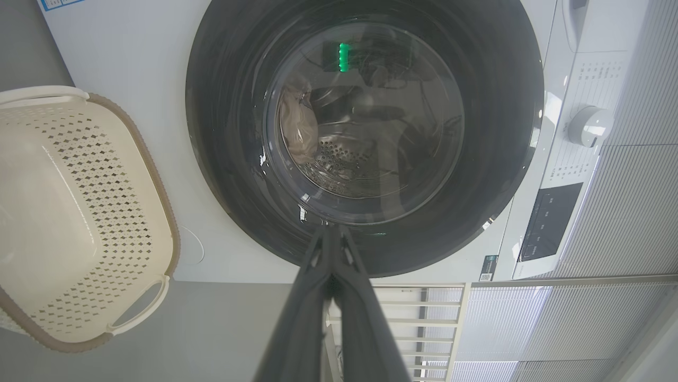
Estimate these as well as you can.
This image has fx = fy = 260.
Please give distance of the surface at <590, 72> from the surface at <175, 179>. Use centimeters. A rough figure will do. 63 cm
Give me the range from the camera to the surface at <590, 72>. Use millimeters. 318 mm
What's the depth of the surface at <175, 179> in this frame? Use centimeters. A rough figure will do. 43 cm
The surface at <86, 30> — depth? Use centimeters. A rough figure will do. 33 cm
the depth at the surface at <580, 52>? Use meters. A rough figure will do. 0.31 m
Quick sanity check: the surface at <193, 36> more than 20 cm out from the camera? yes
